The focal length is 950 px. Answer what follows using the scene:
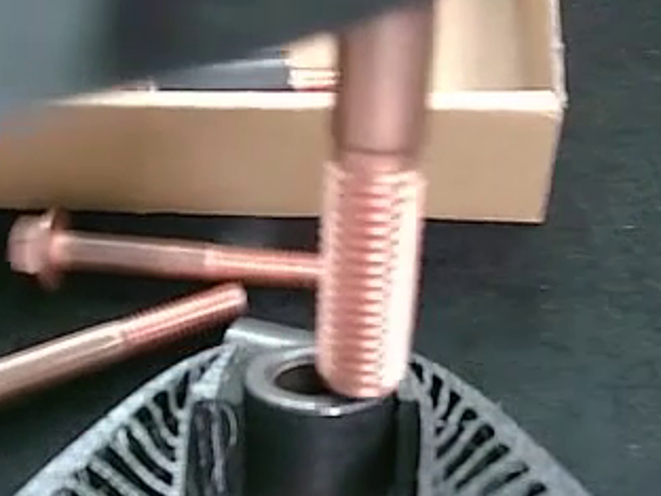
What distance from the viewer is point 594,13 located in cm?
28.3

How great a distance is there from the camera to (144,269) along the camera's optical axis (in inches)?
9.00

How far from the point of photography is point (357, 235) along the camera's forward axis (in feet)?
0.362

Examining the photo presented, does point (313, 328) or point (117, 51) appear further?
point (313, 328)

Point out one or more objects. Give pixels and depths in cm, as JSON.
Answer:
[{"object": "bolt", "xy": [368, 275], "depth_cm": 11.2}]

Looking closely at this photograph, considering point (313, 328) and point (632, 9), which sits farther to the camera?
point (632, 9)

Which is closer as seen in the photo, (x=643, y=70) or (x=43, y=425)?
(x=43, y=425)

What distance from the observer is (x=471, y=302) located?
224 mm

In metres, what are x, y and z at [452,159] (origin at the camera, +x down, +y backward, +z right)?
(-0.020, -0.216, 0.028)

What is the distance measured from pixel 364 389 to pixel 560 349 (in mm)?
110

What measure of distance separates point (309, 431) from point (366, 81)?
4.3cm

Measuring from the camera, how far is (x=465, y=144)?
212 millimetres

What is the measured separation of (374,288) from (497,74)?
0.167 metres

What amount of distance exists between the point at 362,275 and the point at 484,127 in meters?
0.103

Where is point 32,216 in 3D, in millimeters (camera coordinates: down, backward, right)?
(-8, -248, -76)

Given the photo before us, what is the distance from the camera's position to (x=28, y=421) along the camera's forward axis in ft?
0.698

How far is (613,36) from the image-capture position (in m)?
0.277

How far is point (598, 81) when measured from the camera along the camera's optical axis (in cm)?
26.6
